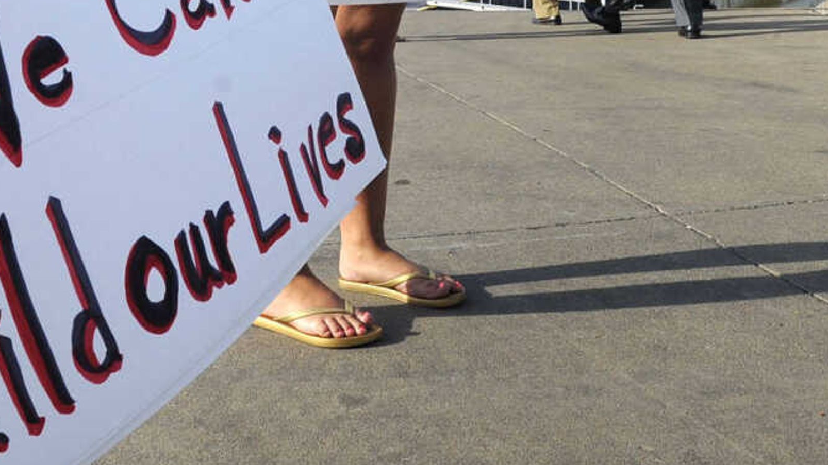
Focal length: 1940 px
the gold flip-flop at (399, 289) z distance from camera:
3.3 metres
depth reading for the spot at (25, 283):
1.8 metres
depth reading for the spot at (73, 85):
1.9 metres
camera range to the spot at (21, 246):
1.8 metres
